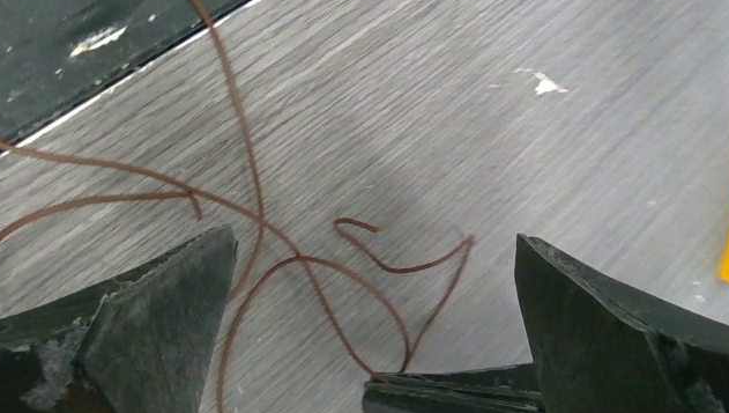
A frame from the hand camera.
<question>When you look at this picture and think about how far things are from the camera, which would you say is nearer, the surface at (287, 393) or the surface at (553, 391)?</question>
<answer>the surface at (553, 391)</answer>
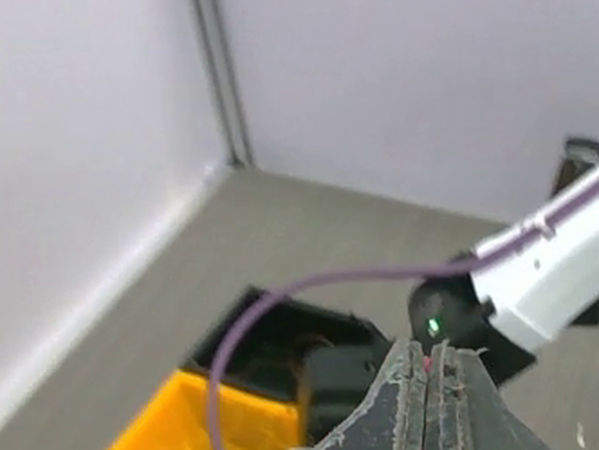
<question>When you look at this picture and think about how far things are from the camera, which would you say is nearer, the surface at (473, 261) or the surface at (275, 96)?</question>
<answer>the surface at (473, 261)</answer>
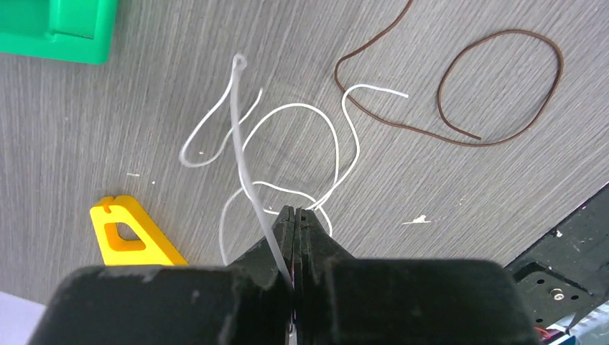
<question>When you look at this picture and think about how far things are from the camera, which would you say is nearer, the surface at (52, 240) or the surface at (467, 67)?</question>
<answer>the surface at (467, 67)</answer>
